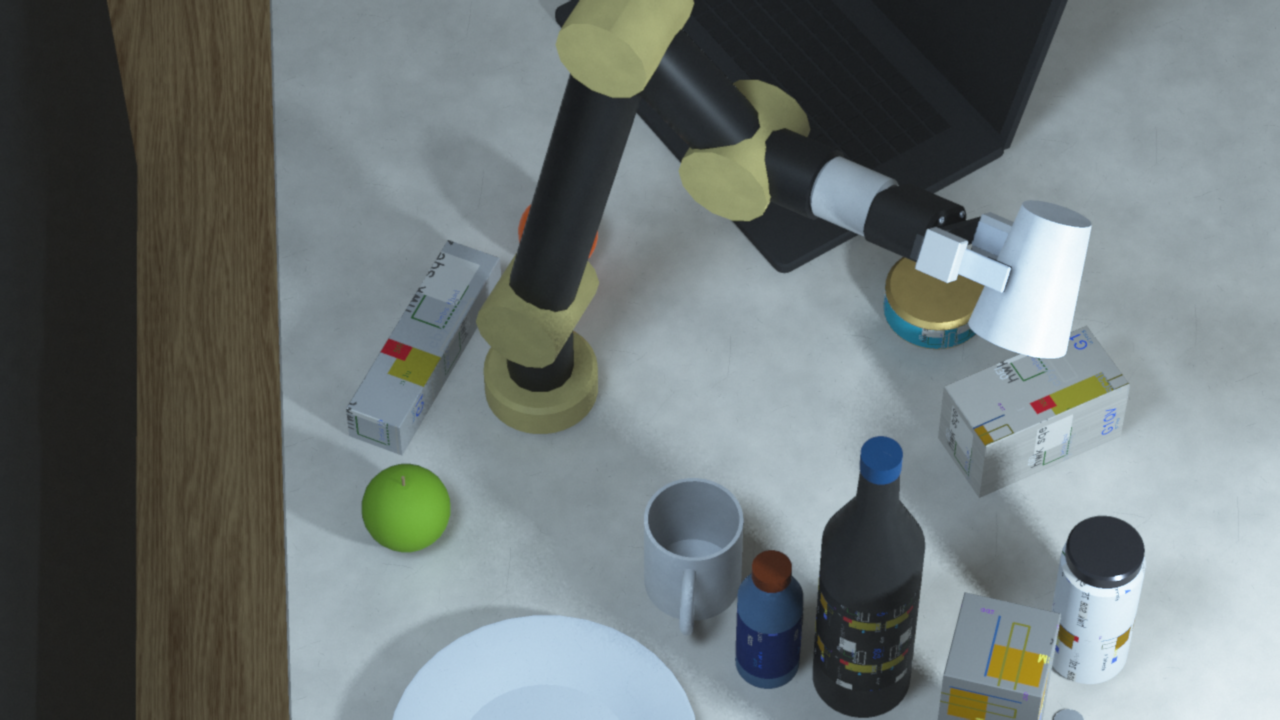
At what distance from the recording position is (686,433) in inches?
113.26

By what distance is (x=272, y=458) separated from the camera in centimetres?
383.4

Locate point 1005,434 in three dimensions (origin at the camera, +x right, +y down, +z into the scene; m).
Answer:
(0.287, 0.059, 2.786)

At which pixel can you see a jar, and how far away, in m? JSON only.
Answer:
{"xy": [1097, 598], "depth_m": 2.632}

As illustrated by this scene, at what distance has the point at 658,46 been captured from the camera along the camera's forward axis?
2.465 metres

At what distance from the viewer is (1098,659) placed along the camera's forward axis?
8.859 feet

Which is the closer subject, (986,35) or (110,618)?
(986,35)

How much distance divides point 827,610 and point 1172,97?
69.9 cm

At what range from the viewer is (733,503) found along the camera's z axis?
2737 mm

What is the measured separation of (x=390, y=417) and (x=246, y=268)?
3.887 feet

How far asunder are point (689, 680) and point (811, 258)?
42.2 cm

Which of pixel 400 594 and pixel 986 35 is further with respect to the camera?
pixel 986 35

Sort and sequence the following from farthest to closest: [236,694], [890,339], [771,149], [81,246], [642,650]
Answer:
[236,694], [81,246], [890,339], [642,650], [771,149]

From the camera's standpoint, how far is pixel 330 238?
2.997 metres

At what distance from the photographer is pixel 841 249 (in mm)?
2988

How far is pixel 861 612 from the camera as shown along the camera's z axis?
2598 millimetres

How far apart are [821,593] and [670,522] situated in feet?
0.649

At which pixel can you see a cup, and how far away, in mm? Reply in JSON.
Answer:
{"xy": [1036, 282], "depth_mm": 2461}

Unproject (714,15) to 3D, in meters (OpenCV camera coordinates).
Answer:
(0.066, -0.304, 3.127)
